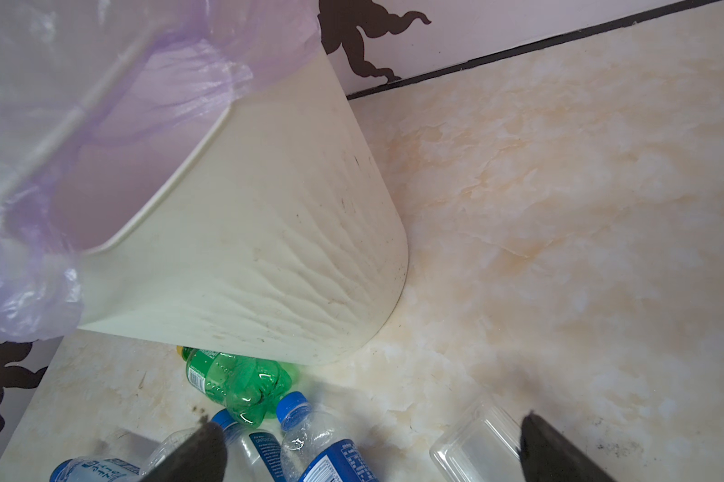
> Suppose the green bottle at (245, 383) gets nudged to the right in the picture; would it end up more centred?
Yes
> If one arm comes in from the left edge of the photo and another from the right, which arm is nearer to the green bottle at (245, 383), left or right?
Left
